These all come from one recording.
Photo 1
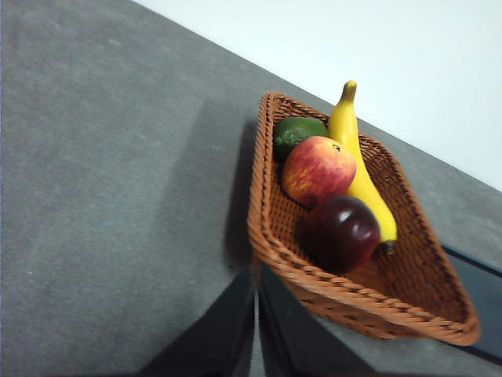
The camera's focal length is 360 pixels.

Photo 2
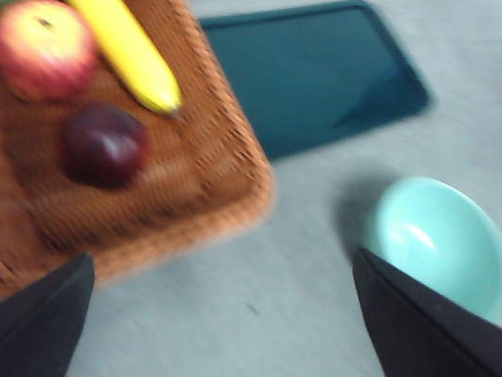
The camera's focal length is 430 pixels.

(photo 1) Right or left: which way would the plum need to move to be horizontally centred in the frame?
Left.
